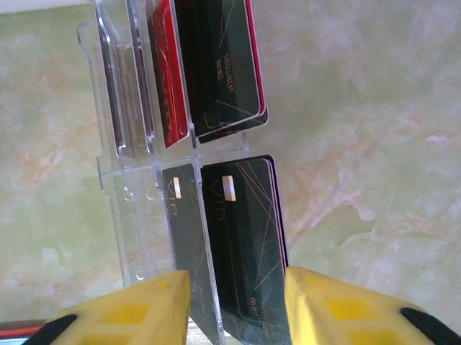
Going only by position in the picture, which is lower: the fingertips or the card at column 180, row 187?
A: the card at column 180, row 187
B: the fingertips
B
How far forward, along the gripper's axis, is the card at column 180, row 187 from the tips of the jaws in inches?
2 in.
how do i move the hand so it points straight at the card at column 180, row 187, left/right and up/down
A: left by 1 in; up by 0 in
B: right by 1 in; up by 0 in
A
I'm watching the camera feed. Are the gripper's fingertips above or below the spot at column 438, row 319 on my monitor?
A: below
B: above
B
